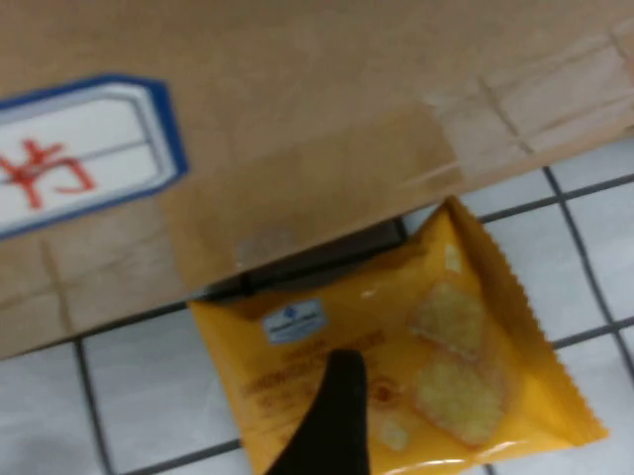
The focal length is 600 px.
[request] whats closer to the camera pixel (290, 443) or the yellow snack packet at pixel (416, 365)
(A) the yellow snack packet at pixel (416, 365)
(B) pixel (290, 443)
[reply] (B) pixel (290, 443)
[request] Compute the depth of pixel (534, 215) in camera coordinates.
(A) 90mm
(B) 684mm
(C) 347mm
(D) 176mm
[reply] (D) 176mm
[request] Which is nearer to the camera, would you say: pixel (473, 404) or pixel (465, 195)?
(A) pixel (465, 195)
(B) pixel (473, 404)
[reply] (B) pixel (473, 404)
